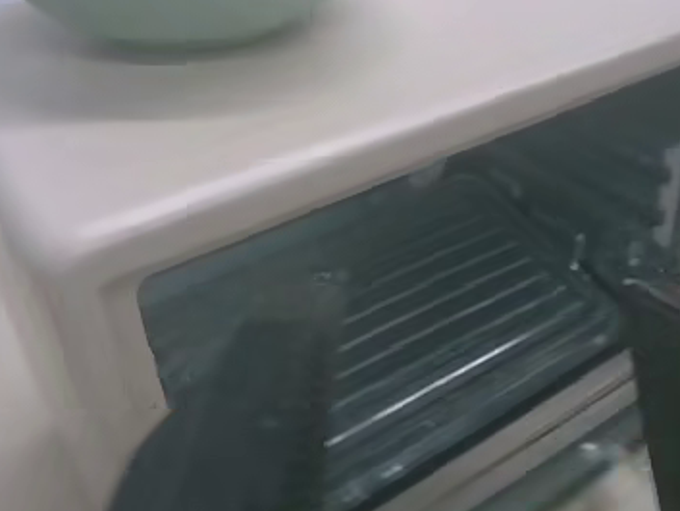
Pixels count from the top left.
estimated depth of the point at (286, 427)	7 centimetres
farther of the point at (444, 295) and the point at (287, 174)	The point at (444, 295)
the point at (584, 367) farther than the point at (124, 0) by	11 centimetres
